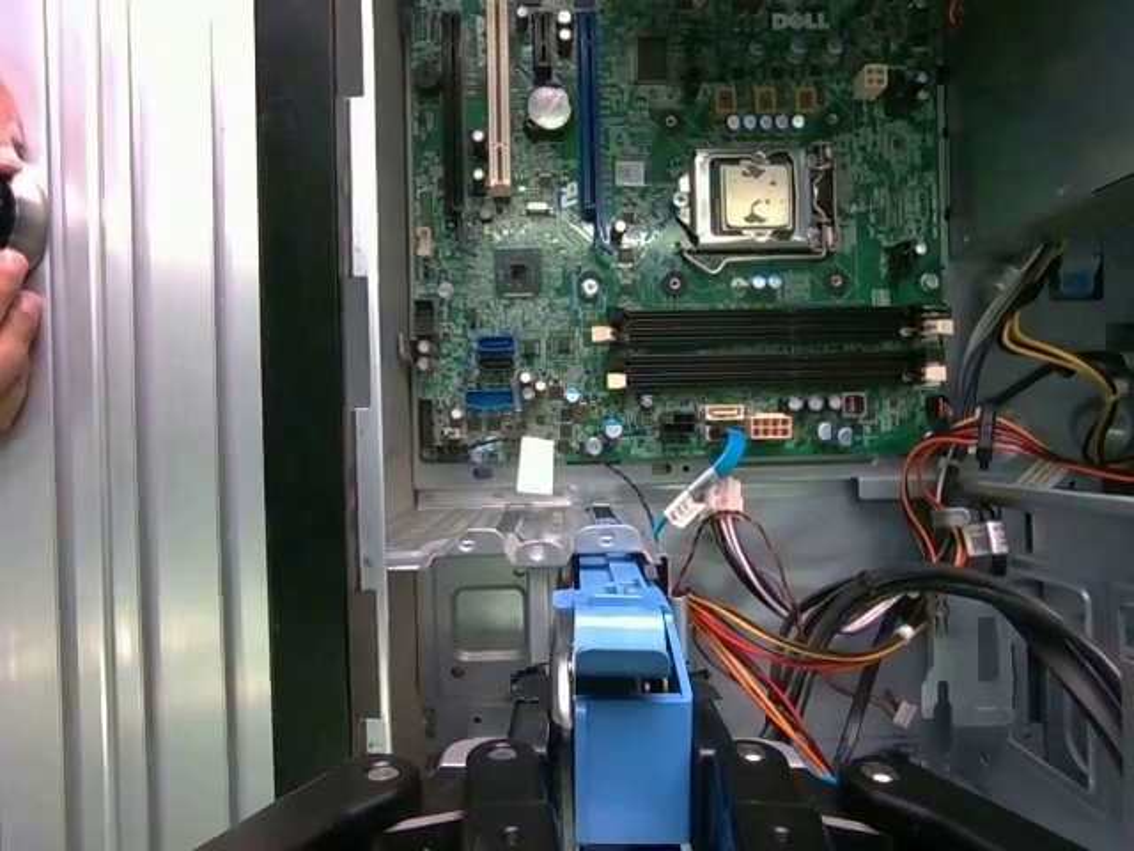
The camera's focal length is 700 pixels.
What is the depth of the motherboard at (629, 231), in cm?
32.6
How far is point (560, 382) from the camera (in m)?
0.323
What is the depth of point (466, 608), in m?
0.337
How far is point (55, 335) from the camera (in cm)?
33.6
